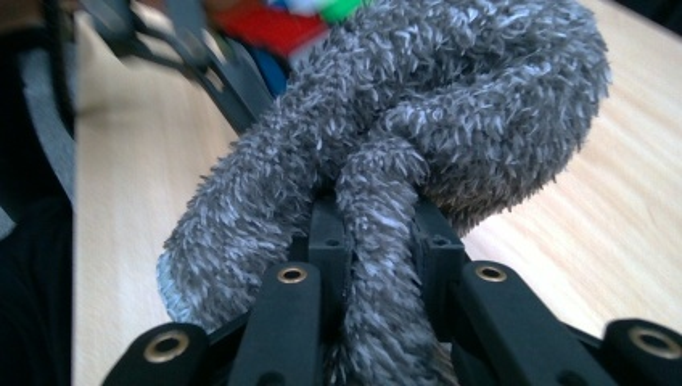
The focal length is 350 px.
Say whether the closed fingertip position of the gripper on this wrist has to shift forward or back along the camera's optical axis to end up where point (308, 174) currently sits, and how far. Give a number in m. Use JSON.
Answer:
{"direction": "back", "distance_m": 0.021}

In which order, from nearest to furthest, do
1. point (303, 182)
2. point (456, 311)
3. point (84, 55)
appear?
point (456, 311) < point (303, 182) < point (84, 55)

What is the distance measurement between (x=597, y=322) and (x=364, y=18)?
20.6 cm

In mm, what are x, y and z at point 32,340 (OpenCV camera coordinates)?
(-202, 97, 229)

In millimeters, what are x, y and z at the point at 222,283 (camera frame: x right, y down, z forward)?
(-29, 22, 85)

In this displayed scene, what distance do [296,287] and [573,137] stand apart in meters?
0.077

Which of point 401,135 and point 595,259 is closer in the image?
point 401,135

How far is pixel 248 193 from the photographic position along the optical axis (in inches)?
3.55

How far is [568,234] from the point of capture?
0.227m

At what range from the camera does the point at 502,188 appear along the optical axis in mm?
90

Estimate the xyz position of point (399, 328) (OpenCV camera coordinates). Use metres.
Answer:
(0.012, 0.028, 0.071)

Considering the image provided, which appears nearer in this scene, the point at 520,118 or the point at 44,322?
the point at 520,118

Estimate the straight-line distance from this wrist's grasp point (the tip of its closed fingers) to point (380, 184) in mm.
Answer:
28

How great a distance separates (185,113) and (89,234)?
117mm

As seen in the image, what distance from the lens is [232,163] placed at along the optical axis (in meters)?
0.094

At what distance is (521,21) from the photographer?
85 millimetres

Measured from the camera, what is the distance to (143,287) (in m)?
0.191

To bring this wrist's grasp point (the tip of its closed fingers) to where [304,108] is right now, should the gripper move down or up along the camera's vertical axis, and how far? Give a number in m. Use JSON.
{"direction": "up", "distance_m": 0.028}

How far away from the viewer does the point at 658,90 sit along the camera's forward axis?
1.078 feet

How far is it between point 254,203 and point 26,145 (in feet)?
1.206

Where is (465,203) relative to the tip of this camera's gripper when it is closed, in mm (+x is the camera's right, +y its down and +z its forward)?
(26, -4, -16)

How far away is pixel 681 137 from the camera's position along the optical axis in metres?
0.290

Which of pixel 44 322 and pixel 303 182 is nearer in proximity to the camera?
pixel 303 182

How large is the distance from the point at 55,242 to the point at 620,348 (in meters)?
0.364

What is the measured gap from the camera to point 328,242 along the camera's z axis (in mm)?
78

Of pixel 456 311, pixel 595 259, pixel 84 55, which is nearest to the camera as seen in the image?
pixel 456 311

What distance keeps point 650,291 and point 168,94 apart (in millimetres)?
368
